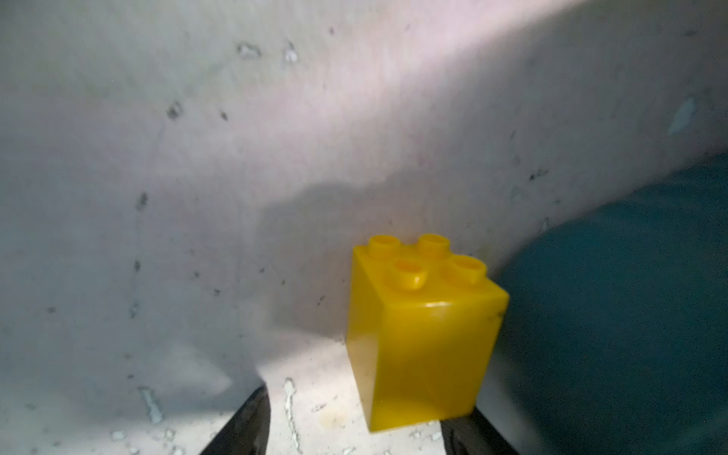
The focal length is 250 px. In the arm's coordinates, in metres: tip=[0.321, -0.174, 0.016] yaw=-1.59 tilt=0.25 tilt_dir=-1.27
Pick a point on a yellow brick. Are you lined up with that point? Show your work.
Yellow brick: at (425, 305)
Spot straight below the gripper: (347, 376)
Error right in the image ≈ 0.010 m
Error up in the image ≈ 0.050 m
Image right, in the arm's axes = (cos(yaw), sin(yaw)) = (cos(-1.59), sin(-1.59)) = (-0.019, -1.000)
Image up, in the arm's axes = (-sin(yaw), cos(yaw)) = (1.000, -0.019)
Move = error right * image right + error up * image up = 0.010 * (-0.019, -1.000) + 0.050 * (1.000, -0.019) = (0.050, -0.011) m
Goal = tip + move = (0.321, -0.174) + (0.050, -0.011) = (0.371, -0.185) m
Length of the move = sqrt(0.050^2 + (-0.011)^2) = 0.051 m
Lined up (within 0.02 m)? 0.051 >= 0.02, so no
